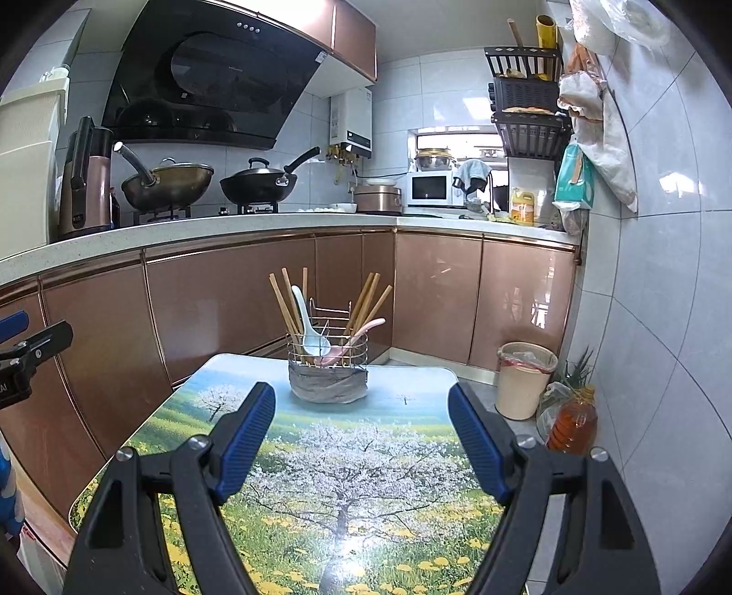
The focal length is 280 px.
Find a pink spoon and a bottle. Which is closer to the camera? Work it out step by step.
Pink spoon: at (336, 352), depth: about 47.5 cm
Bottle: at (575, 426), depth: about 62.8 cm
Depths: 47.5 < 62.8
Answer: pink spoon
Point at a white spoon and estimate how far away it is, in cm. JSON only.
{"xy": [316, 343], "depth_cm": 47.8}
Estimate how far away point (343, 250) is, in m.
1.039
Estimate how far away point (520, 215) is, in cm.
138.7
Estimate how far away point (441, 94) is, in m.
1.459
